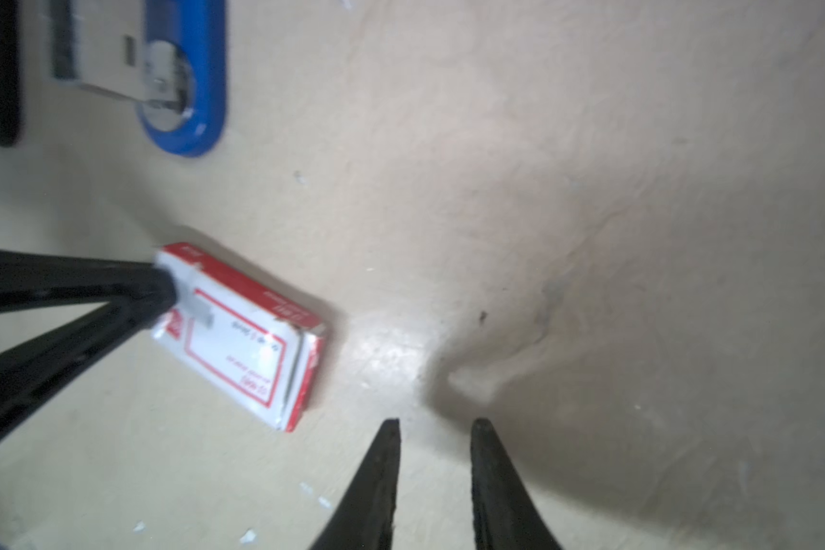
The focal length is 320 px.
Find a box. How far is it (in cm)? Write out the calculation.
Pixel: (245, 335)
Endpoints: (205, 377), (258, 283)
Apparent span = √((258 - 205)² + (377 - 283)²) = 108 px
True span ≈ 4.0 cm
Distance = focal length · true span / apparent span = 320 · 4.0 / 108 = 11.9 cm
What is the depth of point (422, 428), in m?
0.110
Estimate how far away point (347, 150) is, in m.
0.105
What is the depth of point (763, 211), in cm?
7.5
